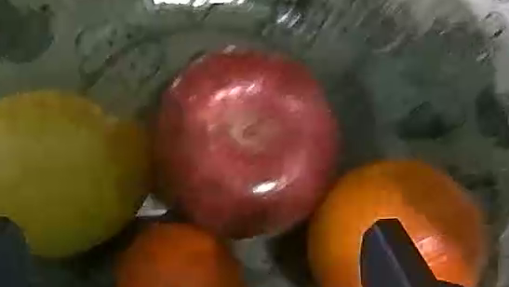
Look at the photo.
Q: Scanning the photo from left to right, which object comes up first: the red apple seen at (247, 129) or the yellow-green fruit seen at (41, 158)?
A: The yellow-green fruit
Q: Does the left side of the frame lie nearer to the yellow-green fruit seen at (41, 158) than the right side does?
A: Yes
